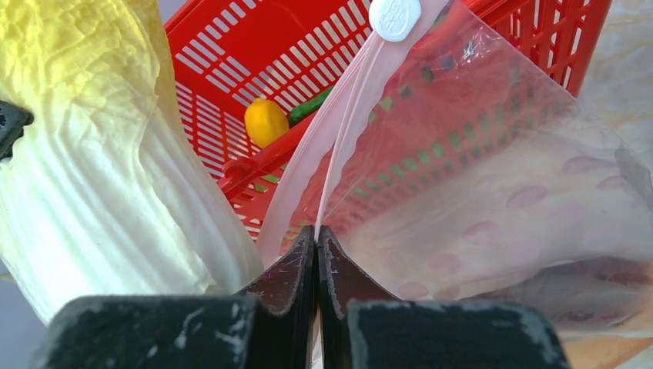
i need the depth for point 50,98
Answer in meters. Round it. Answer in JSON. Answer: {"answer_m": 0.12}
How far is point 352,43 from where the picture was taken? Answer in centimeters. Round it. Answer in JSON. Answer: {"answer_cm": 51}
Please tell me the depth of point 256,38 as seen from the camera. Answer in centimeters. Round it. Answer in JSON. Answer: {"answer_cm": 47}
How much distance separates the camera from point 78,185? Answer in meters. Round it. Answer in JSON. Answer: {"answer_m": 0.11}
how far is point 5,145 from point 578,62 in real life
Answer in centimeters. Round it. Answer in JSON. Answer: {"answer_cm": 37}
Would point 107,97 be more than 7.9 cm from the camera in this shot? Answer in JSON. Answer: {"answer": true}
